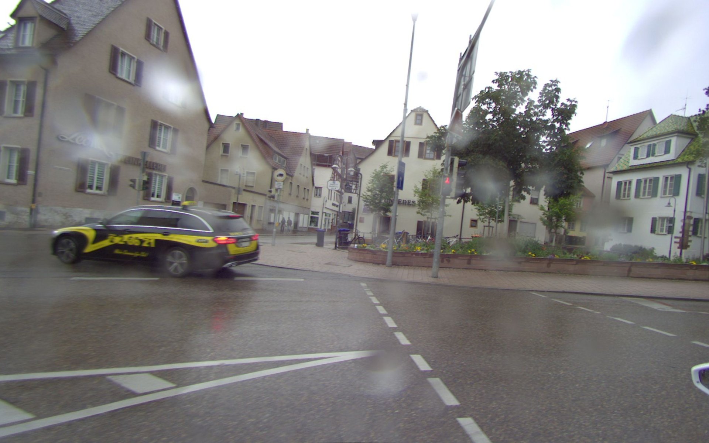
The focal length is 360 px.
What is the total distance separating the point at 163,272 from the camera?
7.87 metres

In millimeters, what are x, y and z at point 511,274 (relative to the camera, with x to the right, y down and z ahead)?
(4572, 1423, 10761)

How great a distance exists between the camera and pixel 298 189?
157ft

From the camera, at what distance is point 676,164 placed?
29068mm

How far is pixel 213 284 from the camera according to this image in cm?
725

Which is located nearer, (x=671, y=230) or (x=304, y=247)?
(x=304, y=247)

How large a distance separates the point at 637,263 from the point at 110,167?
976 inches

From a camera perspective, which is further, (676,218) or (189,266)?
(676,218)

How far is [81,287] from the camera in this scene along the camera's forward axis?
6.13m

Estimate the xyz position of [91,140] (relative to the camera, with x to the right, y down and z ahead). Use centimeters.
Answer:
(-1405, -424, 1919)

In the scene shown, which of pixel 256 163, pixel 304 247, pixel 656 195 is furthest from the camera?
pixel 256 163

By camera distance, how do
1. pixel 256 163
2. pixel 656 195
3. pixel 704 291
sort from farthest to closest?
pixel 256 163
pixel 656 195
pixel 704 291

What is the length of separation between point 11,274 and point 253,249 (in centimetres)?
431

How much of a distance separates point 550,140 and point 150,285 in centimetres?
1389

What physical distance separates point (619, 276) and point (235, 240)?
11054 mm

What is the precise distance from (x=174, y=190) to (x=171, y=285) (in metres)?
21.0

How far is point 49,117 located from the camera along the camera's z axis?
17.3 m

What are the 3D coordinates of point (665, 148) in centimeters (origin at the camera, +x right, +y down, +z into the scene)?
(2558, -599, 3013)

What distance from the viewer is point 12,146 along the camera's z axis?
59.7ft

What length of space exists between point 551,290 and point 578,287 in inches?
35.4

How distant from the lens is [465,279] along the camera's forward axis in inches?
382

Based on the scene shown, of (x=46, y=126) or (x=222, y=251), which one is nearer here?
(x=222, y=251)

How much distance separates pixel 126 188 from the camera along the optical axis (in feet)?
71.0
